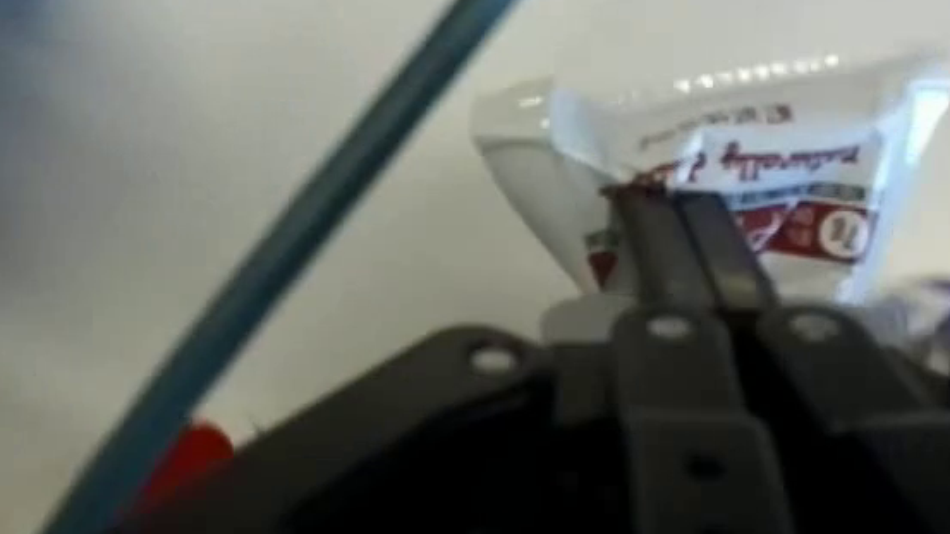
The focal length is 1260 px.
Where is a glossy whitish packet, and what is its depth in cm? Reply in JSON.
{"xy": [796, 136], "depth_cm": 17.6}
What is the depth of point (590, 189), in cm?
17.5
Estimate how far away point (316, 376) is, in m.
0.326
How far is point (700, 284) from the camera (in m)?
0.140
